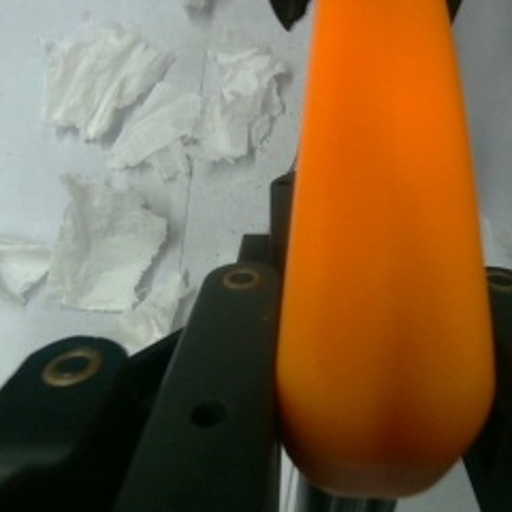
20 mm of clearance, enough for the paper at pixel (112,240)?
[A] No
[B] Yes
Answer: [A] No
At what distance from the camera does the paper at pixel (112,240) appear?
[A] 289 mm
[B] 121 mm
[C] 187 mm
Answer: [C] 187 mm
